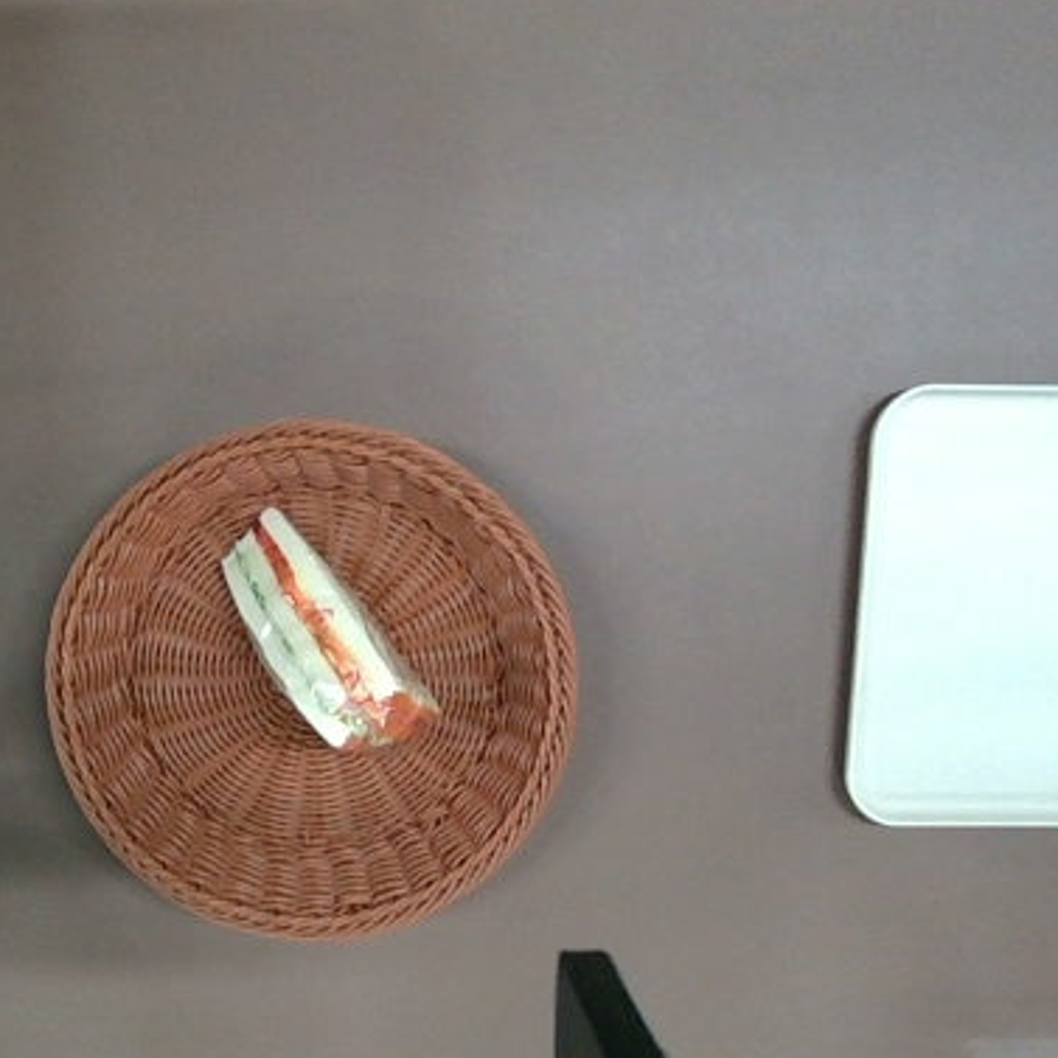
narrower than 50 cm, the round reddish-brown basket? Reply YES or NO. YES
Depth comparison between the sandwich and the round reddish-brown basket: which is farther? the round reddish-brown basket
